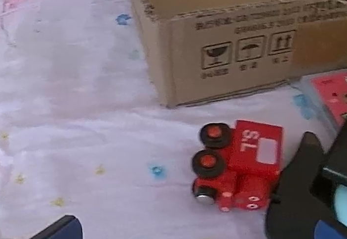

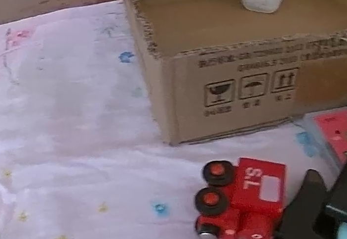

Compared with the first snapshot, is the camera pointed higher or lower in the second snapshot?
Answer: higher
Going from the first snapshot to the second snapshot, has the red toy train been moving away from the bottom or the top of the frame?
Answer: the top
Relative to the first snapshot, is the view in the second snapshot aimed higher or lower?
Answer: higher
